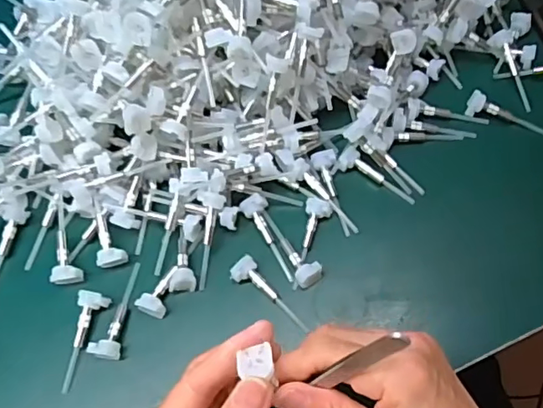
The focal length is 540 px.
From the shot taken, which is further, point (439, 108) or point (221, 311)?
point (439, 108)

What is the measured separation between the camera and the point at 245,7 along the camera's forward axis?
370mm

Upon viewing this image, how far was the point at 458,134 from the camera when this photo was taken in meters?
0.407

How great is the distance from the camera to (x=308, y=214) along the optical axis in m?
0.387

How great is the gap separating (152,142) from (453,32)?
24.1 centimetres

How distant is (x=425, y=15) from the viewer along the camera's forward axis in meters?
0.425

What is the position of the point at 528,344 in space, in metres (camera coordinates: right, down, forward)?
(0.482, 0.263, 0.943)

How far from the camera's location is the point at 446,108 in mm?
417

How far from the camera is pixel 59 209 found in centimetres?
40.5

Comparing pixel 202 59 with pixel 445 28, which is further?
pixel 445 28

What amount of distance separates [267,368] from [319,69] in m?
0.230

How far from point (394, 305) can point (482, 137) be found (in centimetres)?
15.2

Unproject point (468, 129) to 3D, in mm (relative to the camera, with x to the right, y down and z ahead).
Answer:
(153, -58, 407)

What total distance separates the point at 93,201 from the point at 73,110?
6.2 centimetres

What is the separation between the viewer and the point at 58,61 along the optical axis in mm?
404

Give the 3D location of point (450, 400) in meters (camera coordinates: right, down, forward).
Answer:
(0.086, 0.094, 0.244)

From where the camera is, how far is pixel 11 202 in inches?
16.29

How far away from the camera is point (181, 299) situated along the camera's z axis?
0.379 m

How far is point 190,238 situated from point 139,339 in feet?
0.246

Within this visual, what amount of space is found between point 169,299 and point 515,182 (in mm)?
270
